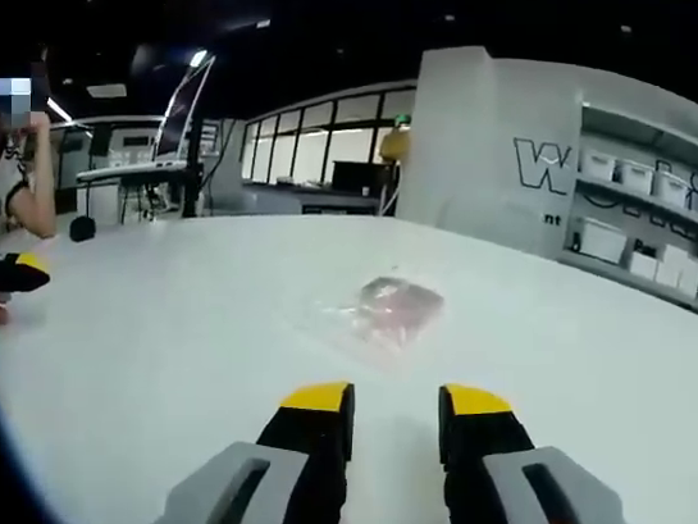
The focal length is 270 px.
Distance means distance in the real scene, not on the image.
Prompt: Point (342, 105) and point (191, 122): distance?
Response: Approx. 4.20 m

Prompt: Looking at this photo, what's the depth of point (547, 181)?
Response: Approx. 1.87 m

Prompt: If you measured straight from point (524, 244) to point (265, 345) with a ruler, what would you get?
Response: Approx. 2.54 m

Prompt: Which is closer to where the photo was taken from, point (342, 105) or point (524, 244)?
Response: Point (524, 244)

Prompt: Would point (265, 345) be farther from the viewpoint than point (340, 147)? Reply YES or NO.
Response: NO

Prompt: Could you estimate how far point (191, 122) is from the camera?
Response: Approx. 0.47 m

Prompt: Point (478, 370) closer than 0.23 m to the lens? Reply YES or NO.
Response: YES

Prompt: What is the Euclidean distance between point (547, 181) and point (340, 147)?
Response: Approx. 3.15 m

